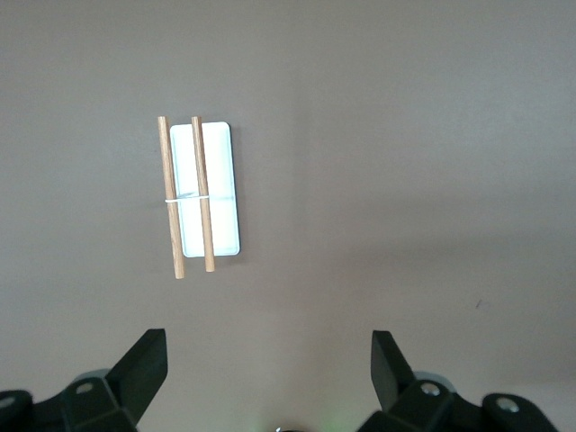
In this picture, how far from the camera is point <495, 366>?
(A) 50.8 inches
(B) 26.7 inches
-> B
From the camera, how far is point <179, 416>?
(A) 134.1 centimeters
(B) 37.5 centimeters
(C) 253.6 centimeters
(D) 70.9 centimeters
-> D
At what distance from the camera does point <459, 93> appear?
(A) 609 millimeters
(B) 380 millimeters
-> A
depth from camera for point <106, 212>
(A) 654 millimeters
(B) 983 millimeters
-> A
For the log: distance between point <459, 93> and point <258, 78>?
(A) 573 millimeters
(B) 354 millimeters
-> B
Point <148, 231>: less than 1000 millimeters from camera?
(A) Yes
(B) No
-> A
